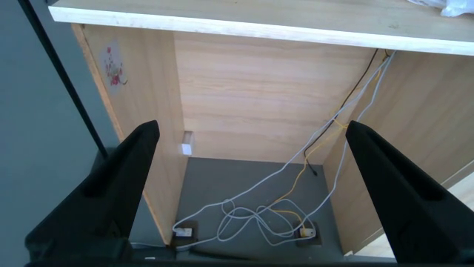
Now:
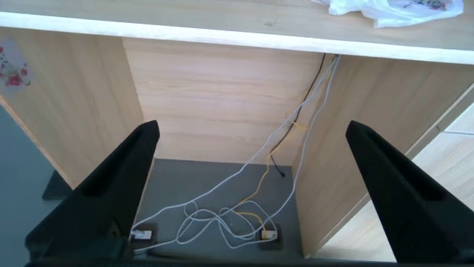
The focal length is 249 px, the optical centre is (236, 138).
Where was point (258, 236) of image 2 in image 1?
[297, 234]
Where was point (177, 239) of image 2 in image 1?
[218, 237]
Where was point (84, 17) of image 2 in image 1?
[225, 18]
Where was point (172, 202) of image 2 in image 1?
[210, 200]
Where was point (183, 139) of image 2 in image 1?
[219, 138]
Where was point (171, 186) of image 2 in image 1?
[207, 184]
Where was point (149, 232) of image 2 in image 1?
[189, 230]
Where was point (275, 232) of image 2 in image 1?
[313, 230]
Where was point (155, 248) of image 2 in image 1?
[197, 245]
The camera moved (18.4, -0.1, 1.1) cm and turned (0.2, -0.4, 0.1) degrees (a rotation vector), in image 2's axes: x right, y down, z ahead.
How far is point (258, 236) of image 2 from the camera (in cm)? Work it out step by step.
In image 1: (297, 234)
Lens distortion: small
With the camera's turn undone = (297, 234) rotated by (-0.2, 0.4, -0.1) degrees = (299, 235)
Shift in x = 299 - 258 = 41 px
Pixels from centre = 299 - 236 = 63 px
Depth = (focal length × move right - pixels from centre × move ahead) / shift = (249 × 18.4 - 63 × 1.1) / 41 = (4581.6 - 69.3) / 41 = 4512.3 / 41 = 110.1 cm
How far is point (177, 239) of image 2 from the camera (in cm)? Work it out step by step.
In image 1: (218, 237)
Lens distortion: small
With the camera's turn undone = (218, 237) rotated by (-0.2, 0.4, -0.1) degrees = (220, 238)
Shift in x = 220 - 177 = 43 px
Pixels from centre = 220 - 236 = -16 px
Depth = (focal length × move right - pixels from centre × move ahead) / shift = (249 × 18.4 - (-16) × 1.1) / 43 = (4581.6 - (-17.6)) / 43 = 4599.2 / 43 = 107.0 cm
